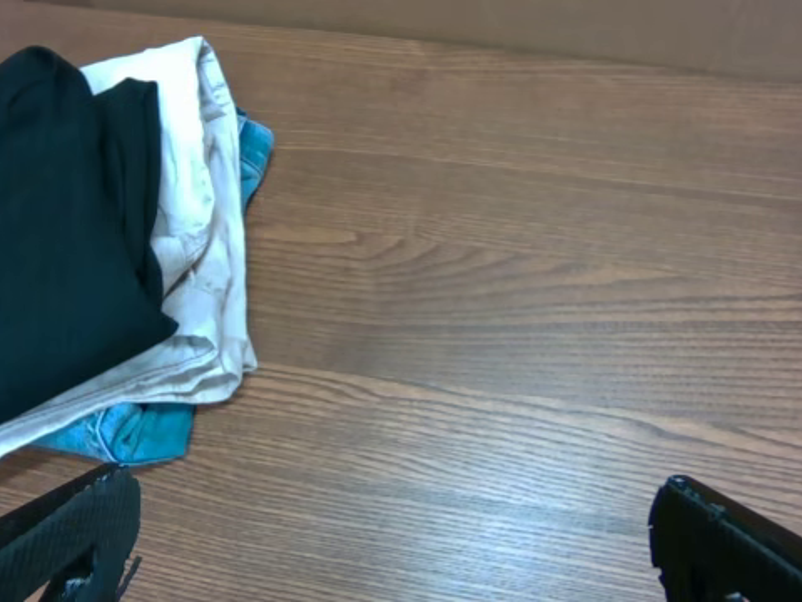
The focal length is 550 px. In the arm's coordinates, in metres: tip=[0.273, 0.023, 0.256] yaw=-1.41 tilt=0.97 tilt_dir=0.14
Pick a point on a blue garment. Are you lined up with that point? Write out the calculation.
Blue garment: pixel (136, 433)
Spot straight below the gripper: (385, 574)
Error right in the picture ≈ -0.155 m
Error up in the picture ≈ 0.074 m
Picture right, in the arm's axes = (cos(yaw), sin(yaw)) = (cos(-1.41), sin(-1.41)) = (0.160, -0.987)
Picture up, in the arm's axes = (-sin(yaw), cos(yaw)) = (0.987, 0.160)
Move = error right * picture right + error up * picture up = -0.155 * (0.160, -0.987) + 0.074 * (0.987, 0.160) = (0.048, 0.165) m
Target = tip + move = (0.273, 0.023) + (0.048, 0.165) = (0.321, 0.188) m
Distance to move = sqrt(0.048^2 + 0.165^2) = 0.172 m
Lined up (within 0.02 m)? 0.172 >= 0.02, so no
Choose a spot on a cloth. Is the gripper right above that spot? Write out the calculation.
Cloth: pixel (9, 308)
Spot straight below the gripper: (385, 574)
Error right in the picture ≈ -0.193 m
Error up in the picture ≈ 0.112 m
Picture right, in the arm's axes = (cos(yaw), sin(yaw)) = (cos(-1.41), sin(-1.41)) = (0.160, -0.987)
Picture up, in the arm's axes = (-sin(yaw), cos(yaw)) = (0.987, 0.160)
Move = error right * picture right + error up * picture up = -0.193 * (0.160, -0.987) + 0.112 * (0.987, 0.160) = (0.080, 0.208) m
Target = tip + move = (0.273, 0.023) + (0.080, 0.208) = (0.353, 0.231) m
Distance to move = sqrt(0.080^2 + 0.208^2) = 0.223 m
Lined up (within 0.02 m)? 0.223 >= 0.02, so no
